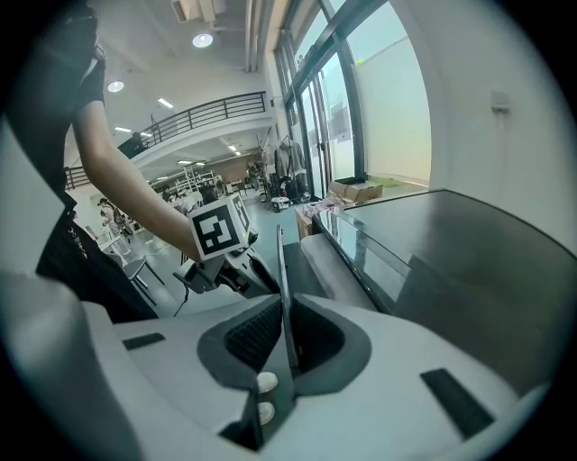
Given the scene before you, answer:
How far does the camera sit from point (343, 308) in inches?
2.84

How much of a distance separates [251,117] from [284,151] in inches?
85.91

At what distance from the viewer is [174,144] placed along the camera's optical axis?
10.233 ft

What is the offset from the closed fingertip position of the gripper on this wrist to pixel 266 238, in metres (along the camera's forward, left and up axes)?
(1.954, 0.324, -0.099)

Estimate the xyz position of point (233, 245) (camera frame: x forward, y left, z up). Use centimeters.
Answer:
(15.7, 6.5, -2.1)

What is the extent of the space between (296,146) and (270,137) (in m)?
2.132

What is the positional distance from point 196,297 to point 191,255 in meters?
1.549

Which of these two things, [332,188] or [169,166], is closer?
[332,188]

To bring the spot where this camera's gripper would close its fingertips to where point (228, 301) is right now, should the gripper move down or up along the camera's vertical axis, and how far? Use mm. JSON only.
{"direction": "down", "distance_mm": 664}

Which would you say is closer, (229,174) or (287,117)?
(287,117)

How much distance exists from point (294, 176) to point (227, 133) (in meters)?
2.717

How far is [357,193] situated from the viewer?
0.976 meters

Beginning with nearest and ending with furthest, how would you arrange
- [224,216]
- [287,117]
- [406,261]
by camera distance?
[406,261]
[224,216]
[287,117]

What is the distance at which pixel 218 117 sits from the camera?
3.230 meters

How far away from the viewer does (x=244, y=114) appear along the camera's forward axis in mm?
3379

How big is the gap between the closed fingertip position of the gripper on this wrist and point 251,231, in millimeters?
135

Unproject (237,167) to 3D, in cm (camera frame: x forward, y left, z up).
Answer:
(450.7, 182.3, 222.0)

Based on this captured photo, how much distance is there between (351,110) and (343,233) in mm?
1715

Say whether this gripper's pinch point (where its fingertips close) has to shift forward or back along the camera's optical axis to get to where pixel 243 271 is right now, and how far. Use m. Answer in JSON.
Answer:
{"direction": "forward", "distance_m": 0.072}

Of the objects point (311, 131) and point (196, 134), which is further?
point (196, 134)

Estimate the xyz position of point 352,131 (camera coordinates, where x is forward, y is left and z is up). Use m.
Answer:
(1.241, -0.722, 1.075)

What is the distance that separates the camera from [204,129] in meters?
3.174

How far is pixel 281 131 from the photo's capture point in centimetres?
305.9

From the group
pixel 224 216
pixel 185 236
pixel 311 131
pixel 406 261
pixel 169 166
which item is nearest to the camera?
pixel 406 261

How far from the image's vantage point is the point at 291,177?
9.329 feet

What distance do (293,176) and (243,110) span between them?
299.5 centimetres

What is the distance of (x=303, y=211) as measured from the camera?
1.280 metres
